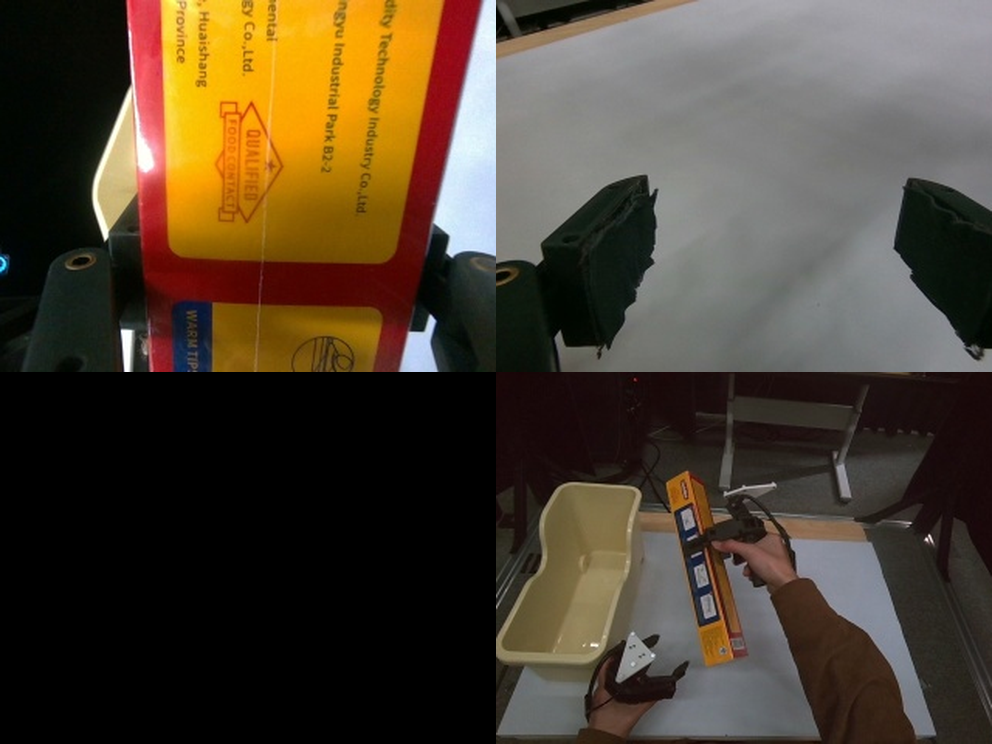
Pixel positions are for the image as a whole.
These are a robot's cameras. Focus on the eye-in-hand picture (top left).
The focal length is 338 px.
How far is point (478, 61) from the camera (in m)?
0.251
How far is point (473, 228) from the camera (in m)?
0.237
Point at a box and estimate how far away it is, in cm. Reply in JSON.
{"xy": [295, 155], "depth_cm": 6.2}
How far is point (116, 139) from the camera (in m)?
0.398
